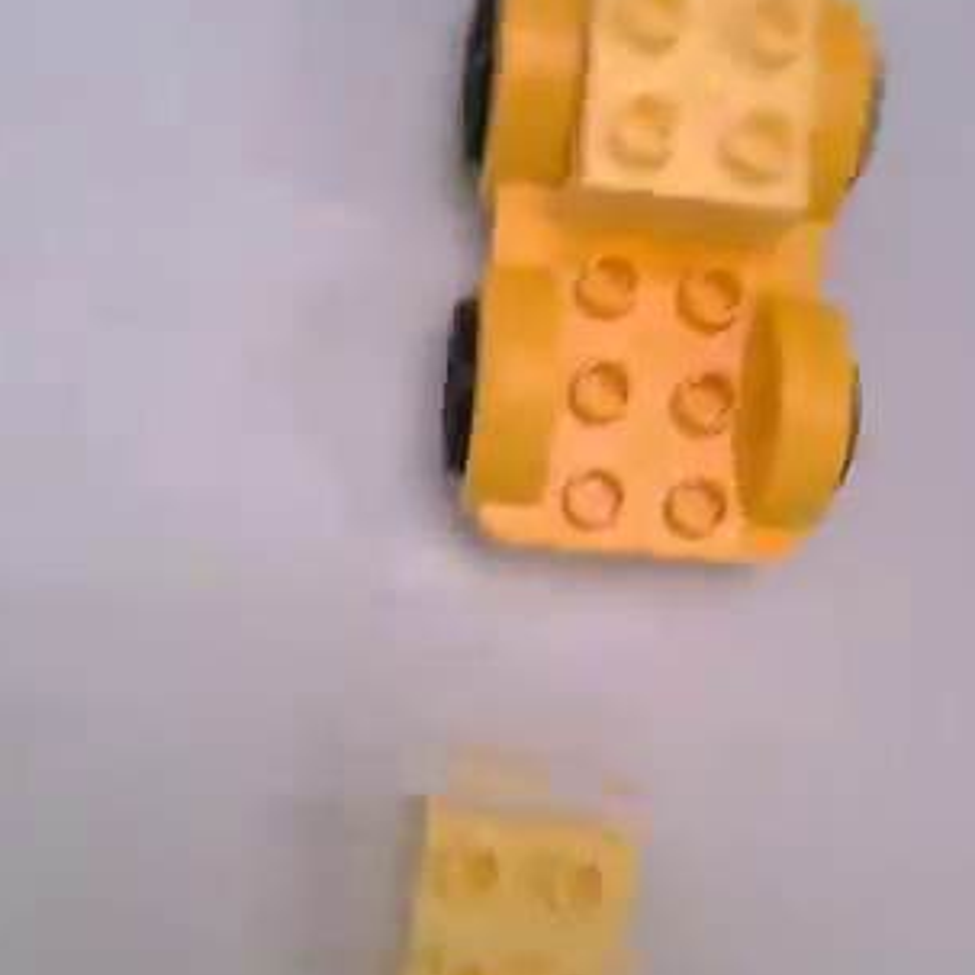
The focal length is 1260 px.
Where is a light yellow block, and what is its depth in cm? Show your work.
Location: (703, 27)
Endpoints: (588, 52), (815, 73)
Size in the image = sqrt((815 - 588)^2 + (73 - 52)^2) = 228 px
True size ≈ 3.1 cm
Distance = focal length * true size / size in the image = 1260 * 3.1 / 228 = 17.1 cm
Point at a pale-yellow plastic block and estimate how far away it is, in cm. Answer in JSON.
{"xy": [519, 931], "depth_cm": 18.7}
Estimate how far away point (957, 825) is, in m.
0.221
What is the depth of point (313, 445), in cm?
19.8
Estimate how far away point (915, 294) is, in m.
0.214
